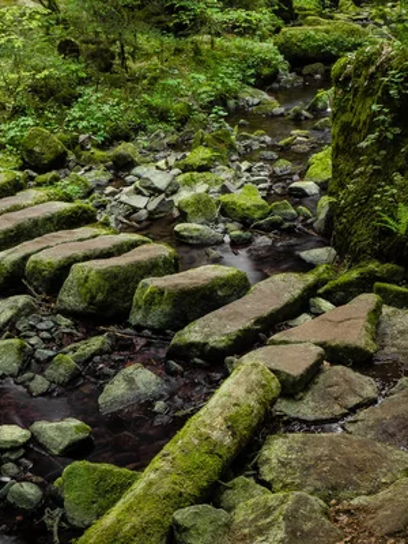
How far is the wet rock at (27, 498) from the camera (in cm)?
399.4
